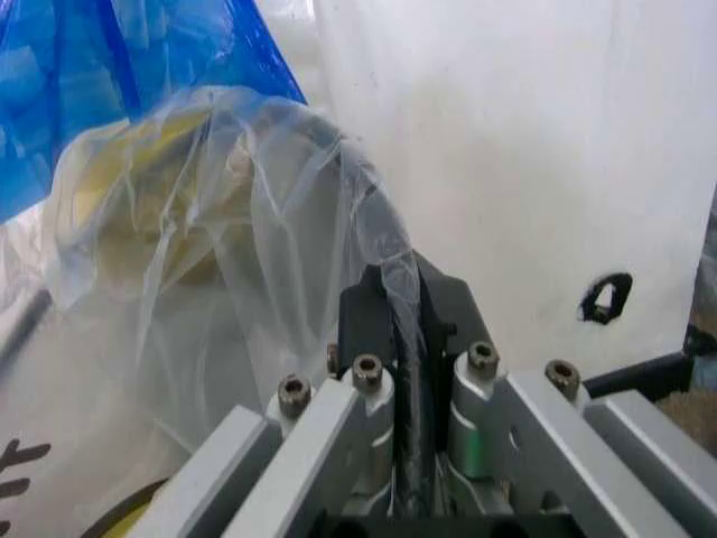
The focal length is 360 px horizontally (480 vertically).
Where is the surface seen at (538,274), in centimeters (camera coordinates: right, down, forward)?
(20.5, -0.1, 40.5)

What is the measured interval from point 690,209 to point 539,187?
0.177m

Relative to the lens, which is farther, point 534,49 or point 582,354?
point 582,354

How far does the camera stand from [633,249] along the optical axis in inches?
15.80

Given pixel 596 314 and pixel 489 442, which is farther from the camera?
pixel 596 314

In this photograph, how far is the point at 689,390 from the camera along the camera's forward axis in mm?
478

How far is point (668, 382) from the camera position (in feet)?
1.552

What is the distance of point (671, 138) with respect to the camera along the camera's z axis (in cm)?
35.5

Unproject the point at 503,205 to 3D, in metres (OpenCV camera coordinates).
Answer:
(0.151, -0.054, 0.370)

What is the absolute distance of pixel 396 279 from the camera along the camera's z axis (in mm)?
102

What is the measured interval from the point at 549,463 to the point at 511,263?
1.195 ft

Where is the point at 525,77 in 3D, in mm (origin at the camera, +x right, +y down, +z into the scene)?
(153, -134, 323)

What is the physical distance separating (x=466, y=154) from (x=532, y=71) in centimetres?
7.7

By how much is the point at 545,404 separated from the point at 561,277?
395mm

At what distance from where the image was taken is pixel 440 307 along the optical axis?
0.306 ft

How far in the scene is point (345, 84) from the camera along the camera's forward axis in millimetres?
309

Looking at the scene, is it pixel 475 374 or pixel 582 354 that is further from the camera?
pixel 582 354

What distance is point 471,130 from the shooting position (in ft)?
1.109

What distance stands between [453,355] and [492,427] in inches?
0.55

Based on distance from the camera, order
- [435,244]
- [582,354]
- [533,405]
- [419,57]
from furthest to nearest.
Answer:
[582,354], [435,244], [419,57], [533,405]

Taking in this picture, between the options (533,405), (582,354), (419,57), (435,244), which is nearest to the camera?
(533,405)

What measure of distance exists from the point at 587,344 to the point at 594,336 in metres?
0.011

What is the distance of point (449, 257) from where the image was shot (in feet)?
1.275
